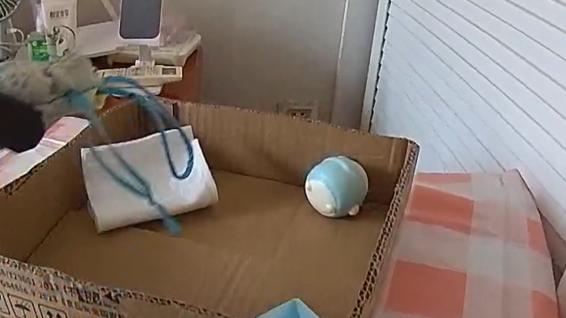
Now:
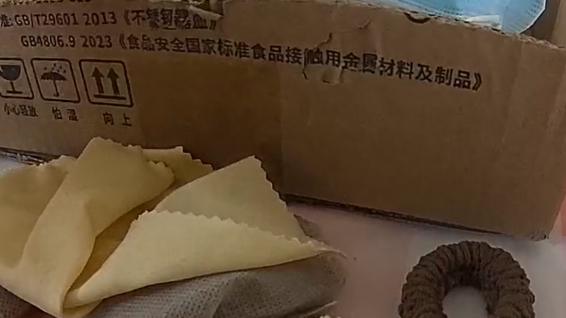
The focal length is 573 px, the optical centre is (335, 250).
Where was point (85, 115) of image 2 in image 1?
out of view
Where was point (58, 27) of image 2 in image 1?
[24, 283]
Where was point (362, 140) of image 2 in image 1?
out of view
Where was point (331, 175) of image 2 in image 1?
out of view
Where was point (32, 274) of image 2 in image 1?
out of view
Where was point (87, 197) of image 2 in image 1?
out of view
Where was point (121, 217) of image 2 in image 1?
out of view
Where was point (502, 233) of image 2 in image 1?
out of view
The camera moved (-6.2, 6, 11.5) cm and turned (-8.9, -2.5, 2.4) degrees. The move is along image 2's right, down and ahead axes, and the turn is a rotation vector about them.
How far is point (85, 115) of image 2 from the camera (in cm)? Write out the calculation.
Match in image 1: out of view, so can't triangulate
Depth by eye ≈ 20.3 cm
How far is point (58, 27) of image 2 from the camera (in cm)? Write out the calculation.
Match in image 1: (24, 283)
Lens distortion: too large to triangulate
Depth by eye ≈ 17.6 cm
